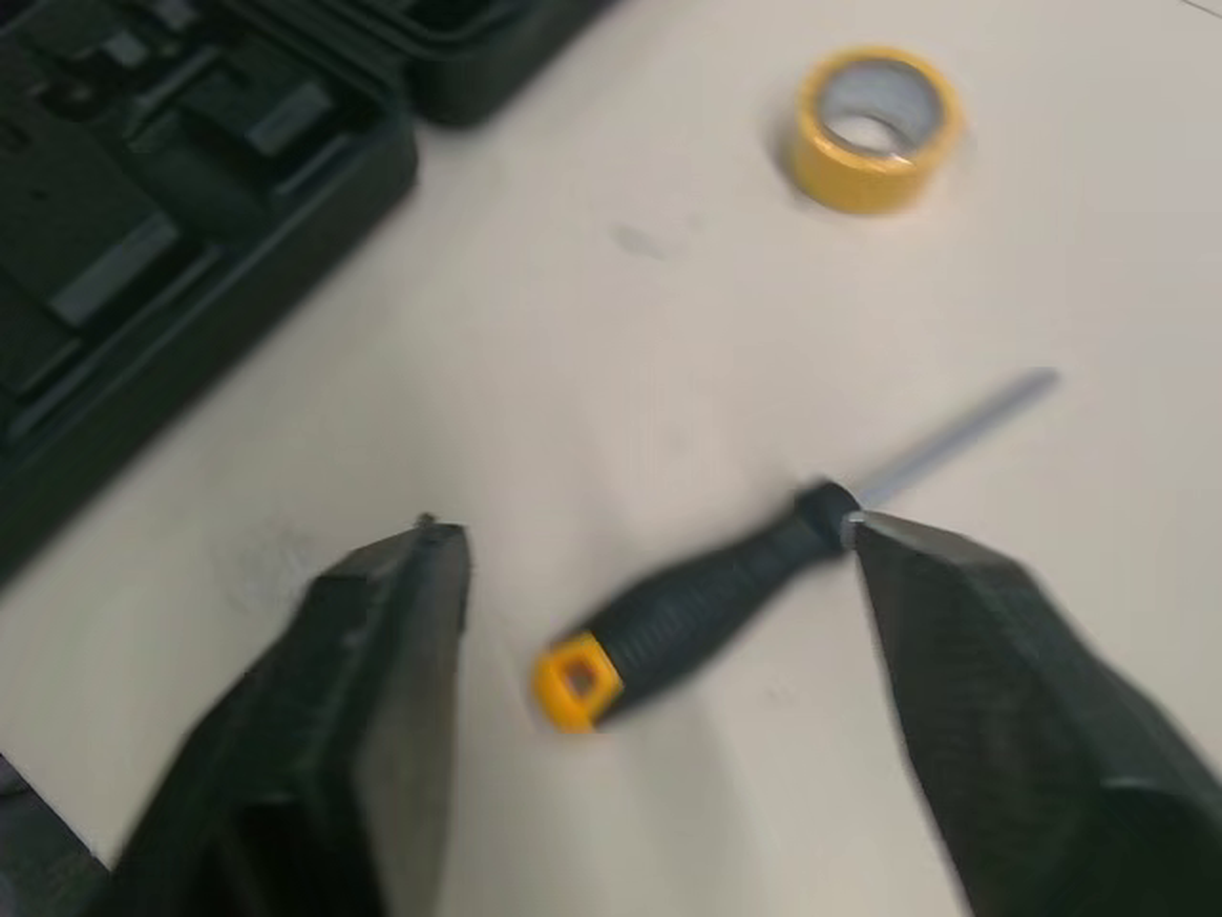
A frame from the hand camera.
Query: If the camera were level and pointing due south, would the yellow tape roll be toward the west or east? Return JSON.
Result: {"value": "west"}
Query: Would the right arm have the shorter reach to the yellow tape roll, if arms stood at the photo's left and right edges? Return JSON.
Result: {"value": "yes"}
